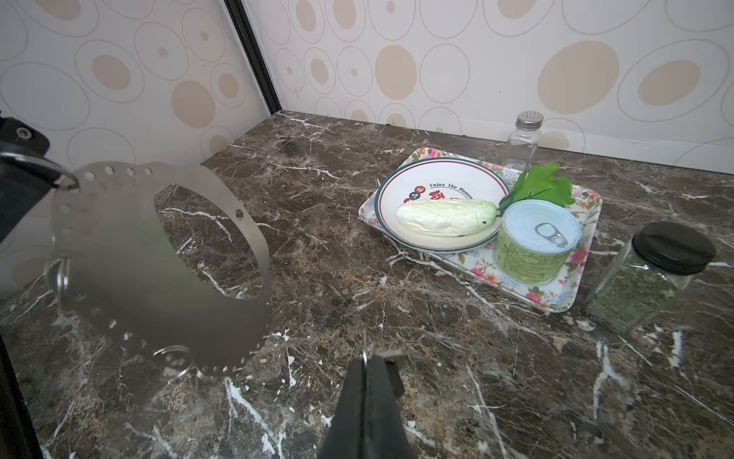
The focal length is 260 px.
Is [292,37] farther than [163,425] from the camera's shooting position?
Yes

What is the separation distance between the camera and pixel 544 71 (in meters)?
0.436

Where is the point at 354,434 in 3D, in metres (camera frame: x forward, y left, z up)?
(0.063, 0.003, -0.047)

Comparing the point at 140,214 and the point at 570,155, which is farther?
the point at 570,155

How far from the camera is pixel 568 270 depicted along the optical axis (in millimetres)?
305

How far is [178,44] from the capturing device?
0.597 m

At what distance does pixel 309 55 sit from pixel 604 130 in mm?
651

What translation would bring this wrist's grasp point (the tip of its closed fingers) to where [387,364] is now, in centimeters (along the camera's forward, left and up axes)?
(17.4, -2.2, -8.3)

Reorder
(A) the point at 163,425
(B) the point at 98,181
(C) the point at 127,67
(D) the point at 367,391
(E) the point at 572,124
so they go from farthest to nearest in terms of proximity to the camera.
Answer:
(C) the point at 127,67 > (E) the point at 572,124 > (A) the point at 163,425 > (B) the point at 98,181 > (D) the point at 367,391

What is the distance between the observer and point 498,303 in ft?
0.979

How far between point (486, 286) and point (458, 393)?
120 millimetres

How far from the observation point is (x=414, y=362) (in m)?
0.273

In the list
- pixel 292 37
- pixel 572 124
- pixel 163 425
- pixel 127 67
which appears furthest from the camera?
pixel 292 37

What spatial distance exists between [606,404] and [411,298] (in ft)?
0.629

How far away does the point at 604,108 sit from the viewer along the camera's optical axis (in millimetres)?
424

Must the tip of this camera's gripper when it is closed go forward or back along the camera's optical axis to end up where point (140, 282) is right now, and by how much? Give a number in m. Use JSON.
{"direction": "forward", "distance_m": 0.037}

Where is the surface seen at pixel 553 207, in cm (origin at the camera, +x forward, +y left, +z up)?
(29.1, -21.3, 2.1)

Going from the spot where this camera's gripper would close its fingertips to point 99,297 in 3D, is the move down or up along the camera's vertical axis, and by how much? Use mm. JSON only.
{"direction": "up", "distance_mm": 21}

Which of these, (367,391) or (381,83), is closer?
(367,391)

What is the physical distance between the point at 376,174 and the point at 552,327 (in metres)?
0.348

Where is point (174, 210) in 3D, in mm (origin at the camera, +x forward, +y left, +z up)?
(531, 397, 33)

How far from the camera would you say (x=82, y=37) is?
0.474 m

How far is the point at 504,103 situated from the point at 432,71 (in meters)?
0.156

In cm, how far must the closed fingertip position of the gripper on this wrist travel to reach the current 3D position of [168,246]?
13.0

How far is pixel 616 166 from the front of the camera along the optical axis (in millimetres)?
409

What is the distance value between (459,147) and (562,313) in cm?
33.6

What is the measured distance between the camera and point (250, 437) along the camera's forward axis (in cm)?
25.3
